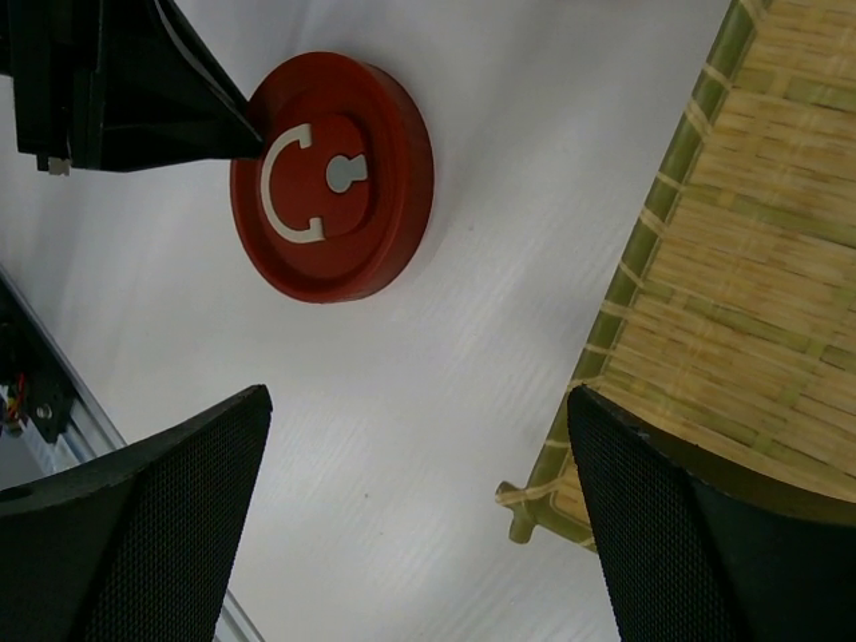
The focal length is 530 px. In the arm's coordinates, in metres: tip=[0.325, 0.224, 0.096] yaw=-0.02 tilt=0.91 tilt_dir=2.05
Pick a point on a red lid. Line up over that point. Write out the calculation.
Red lid: at (331, 207)
Spot straight below the gripper: (521, 356)
Gap right in the picture ~ -0.088 m
Gap up in the picture ~ 0.063 m
Picture right, in the arm's axes = (cos(yaw), sin(yaw)) = (cos(-0.02), sin(-0.02)) = (1.000, -0.020)
Picture up, in the arm's axes = (-sin(yaw), cos(yaw)) = (0.020, 1.000)
Move = gap right * picture right + gap up * picture up = -0.088 * (1.000, -0.020) + 0.063 * (0.020, 1.000) = (-0.087, 0.065) m
New position = tip + move = (0.325, 0.224) + (-0.087, 0.065) = (0.238, 0.289) m
Distance to move = sqrt((-0.087)**2 + 0.065**2) = 0.109 m
Lined up already (within 0.02 m)? 0.109 >= 0.02, so no
